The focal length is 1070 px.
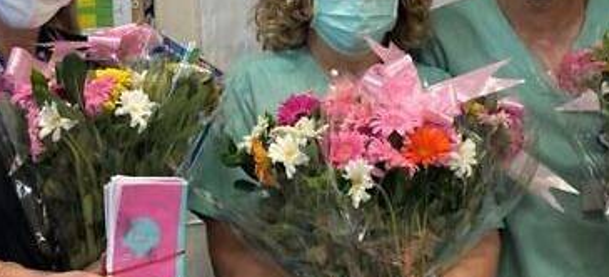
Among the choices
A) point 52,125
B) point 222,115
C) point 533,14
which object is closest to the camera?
point 52,125

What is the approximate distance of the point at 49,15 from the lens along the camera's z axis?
164 cm

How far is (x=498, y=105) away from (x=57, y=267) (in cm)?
65

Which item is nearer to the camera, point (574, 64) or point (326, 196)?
point (326, 196)

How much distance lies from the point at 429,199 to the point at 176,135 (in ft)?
1.12

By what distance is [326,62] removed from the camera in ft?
5.74

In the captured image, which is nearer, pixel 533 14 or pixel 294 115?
pixel 294 115

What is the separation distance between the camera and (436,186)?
1.40m

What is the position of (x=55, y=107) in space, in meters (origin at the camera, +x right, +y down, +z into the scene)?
(-0.31, -0.04, 1.33)

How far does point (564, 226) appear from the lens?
70.3 inches

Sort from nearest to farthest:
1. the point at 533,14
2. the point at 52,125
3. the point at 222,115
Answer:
the point at 52,125, the point at 222,115, the point at 533,14

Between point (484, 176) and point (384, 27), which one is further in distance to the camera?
point (384, 27)

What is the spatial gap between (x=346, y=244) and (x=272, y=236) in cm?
10

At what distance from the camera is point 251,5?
253 cm

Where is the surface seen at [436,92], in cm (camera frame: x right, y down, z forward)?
(17, -6, 143)

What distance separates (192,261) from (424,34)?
969 millimetres

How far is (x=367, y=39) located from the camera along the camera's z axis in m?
1.69

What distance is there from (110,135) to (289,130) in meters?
0.23

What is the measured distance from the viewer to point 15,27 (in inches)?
64.3

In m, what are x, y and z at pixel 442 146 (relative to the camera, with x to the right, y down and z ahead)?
(0.17, 0.01, 1.35)

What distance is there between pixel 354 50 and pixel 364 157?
1.38ft

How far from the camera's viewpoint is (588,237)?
180 cm

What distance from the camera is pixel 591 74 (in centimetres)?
161
